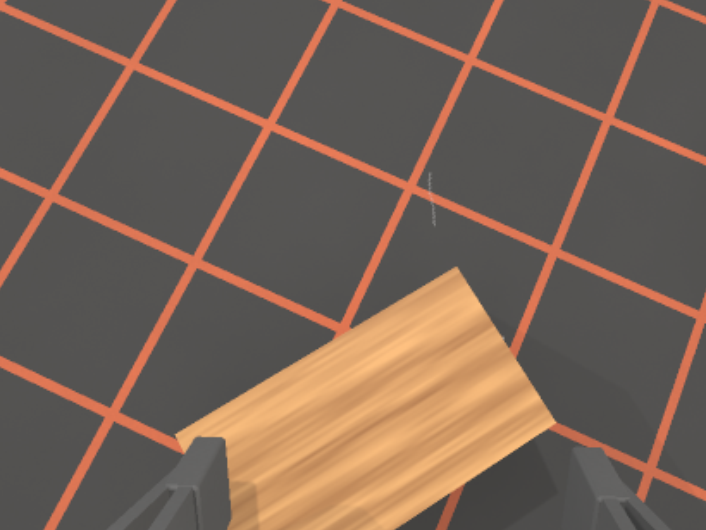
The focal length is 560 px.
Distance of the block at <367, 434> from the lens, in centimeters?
12 centimeters.
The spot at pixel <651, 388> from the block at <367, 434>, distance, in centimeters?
8 centimeters.
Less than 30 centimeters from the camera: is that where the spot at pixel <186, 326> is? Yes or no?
Yes.
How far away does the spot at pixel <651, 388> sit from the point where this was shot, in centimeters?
15 centimeters.
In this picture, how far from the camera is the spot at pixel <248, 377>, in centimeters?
15 centimeters.
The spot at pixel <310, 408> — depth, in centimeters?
12 centimeters.
